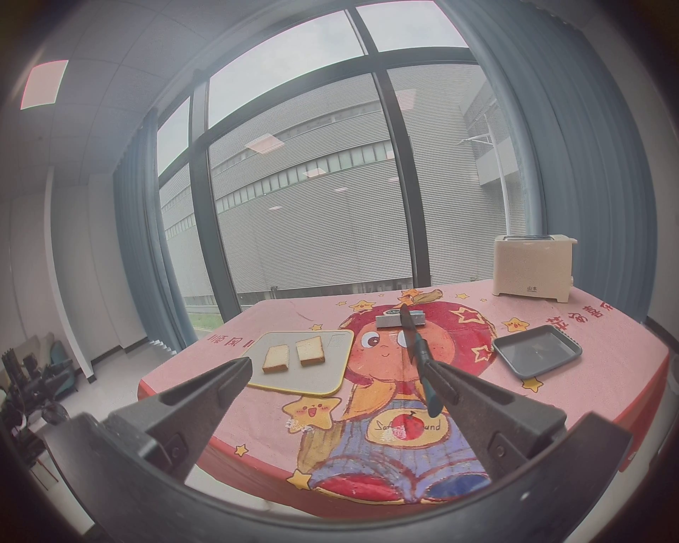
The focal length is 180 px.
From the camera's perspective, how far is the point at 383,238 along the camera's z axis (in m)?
1.016

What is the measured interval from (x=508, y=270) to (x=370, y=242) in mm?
731

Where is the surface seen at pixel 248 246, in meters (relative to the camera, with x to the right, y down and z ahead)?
(-0.677, -0.195, 1.285)

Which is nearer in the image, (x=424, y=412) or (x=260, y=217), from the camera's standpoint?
(x=424, y=412)

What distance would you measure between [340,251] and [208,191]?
1.188 meters

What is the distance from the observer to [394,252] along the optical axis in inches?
40.05

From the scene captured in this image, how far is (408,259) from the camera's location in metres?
1.004

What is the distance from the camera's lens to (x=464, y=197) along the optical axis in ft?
2.658

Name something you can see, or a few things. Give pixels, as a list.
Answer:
- knife handle (428, 385)

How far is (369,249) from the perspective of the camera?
3.457 feet

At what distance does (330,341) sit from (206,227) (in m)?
1.386

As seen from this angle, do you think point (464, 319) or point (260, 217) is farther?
point (260, 217)

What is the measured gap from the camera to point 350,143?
36.16 inches

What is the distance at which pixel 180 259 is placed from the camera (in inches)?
59.81

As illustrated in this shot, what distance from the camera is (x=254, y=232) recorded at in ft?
4.065

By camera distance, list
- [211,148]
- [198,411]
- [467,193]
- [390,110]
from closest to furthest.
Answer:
1. [198,411]
2. [390,110]
3. [467,193]
4. [211,148]

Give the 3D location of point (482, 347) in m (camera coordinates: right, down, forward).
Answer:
(0.255, 0.134, 0.264)

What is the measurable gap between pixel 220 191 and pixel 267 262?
2.325 ft
